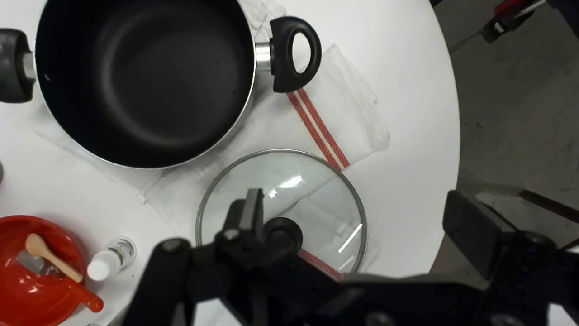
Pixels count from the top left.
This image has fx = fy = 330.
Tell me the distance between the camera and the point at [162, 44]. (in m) 0.469 m
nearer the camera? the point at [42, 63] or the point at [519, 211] the point at [42, 63]
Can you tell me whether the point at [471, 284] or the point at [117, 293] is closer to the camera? the point at [117, 293]
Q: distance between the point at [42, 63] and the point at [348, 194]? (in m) 0.419 m
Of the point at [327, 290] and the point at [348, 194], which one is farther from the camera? the point at [348, 194]
